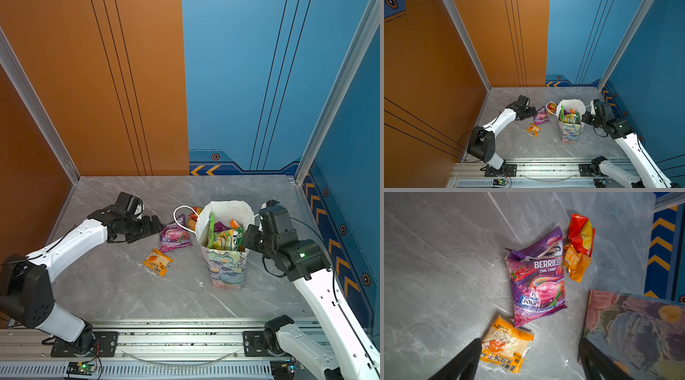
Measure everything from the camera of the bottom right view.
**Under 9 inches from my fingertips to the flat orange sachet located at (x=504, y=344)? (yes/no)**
yes

